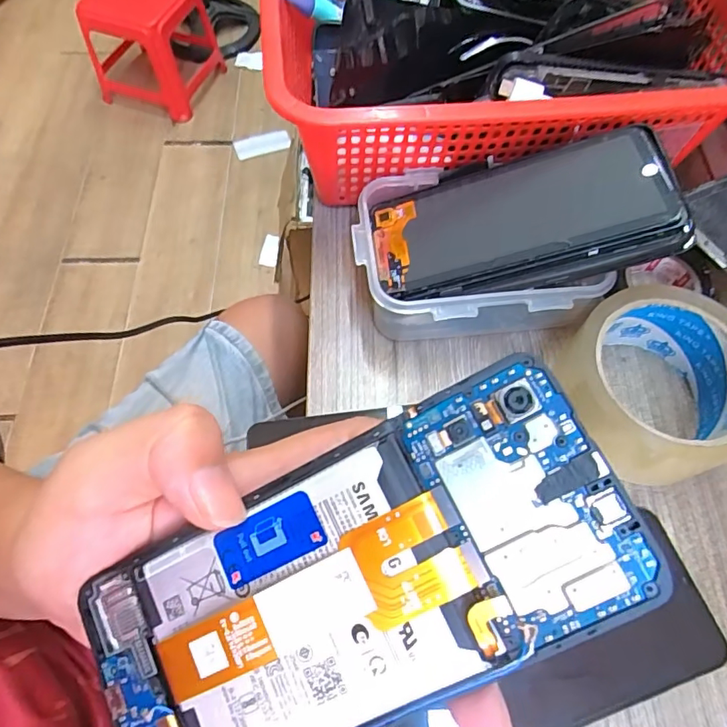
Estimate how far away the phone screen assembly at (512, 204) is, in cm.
28.2
